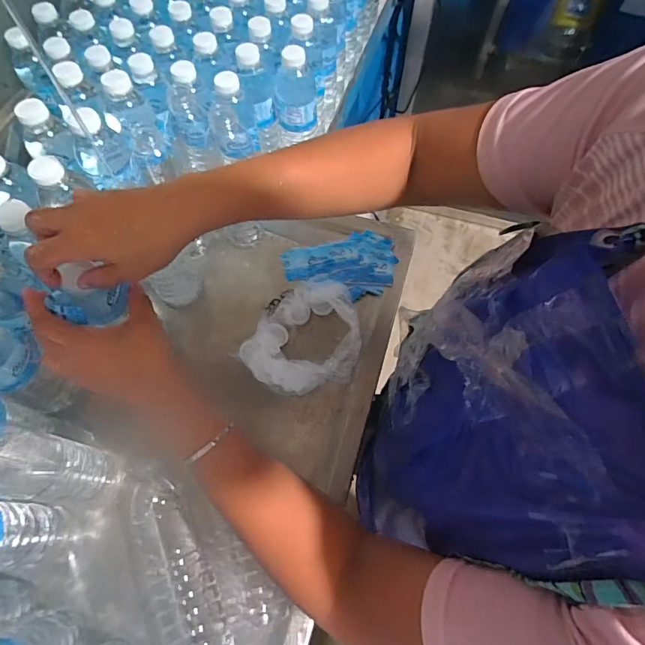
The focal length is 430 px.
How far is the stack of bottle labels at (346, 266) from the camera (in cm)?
61.5
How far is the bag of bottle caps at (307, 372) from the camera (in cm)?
55.8
